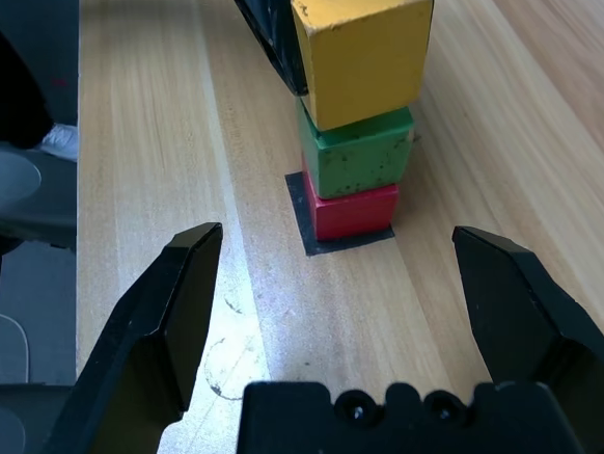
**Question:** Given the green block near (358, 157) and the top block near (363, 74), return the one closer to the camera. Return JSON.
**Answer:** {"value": "top block"}

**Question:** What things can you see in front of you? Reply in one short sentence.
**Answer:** I can see a stack of coloured blocks on a black square, a wooden table, black gripper parts and part of a grey floor.

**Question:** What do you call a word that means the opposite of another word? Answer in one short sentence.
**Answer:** A word that means the opposite of another is called an antonym.

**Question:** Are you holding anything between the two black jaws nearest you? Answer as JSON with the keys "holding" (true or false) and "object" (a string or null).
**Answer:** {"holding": false, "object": null}

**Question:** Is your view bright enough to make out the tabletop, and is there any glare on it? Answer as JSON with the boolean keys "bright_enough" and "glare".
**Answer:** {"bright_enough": true, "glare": true}

